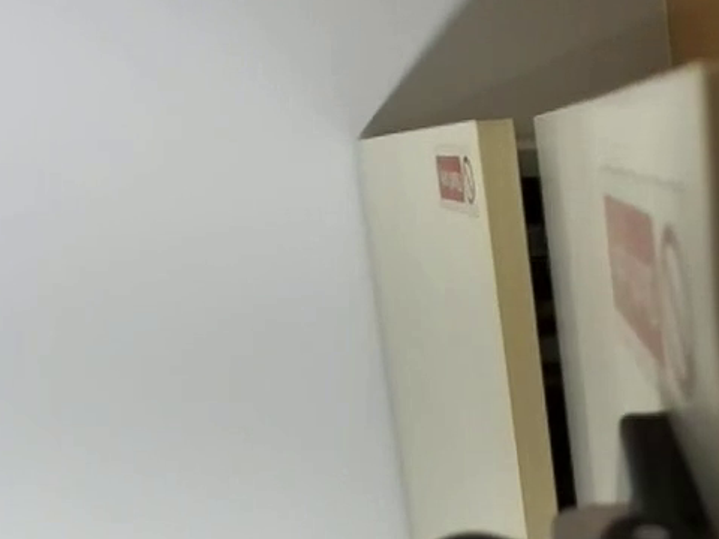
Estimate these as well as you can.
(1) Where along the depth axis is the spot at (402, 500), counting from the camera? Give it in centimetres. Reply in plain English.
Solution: In camera coordinates, the spot at (402, 500) has a depth of 107.4 centimetres.
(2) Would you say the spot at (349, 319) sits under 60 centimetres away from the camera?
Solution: no
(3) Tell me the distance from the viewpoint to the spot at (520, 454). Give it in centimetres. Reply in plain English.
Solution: Relative to the camera, the spot at (520, 454) sits at a depth of 52.0 centimetres.
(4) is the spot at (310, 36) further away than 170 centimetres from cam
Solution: no
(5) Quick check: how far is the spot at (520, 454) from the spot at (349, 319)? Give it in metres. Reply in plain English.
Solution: Going straight from the spot at (520, 454) to the spot at (349, 319) covers 0.536 metres.
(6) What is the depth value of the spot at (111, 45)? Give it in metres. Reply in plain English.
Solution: The spot at (111, 45) has a depth from the camera of 0.990 metres.
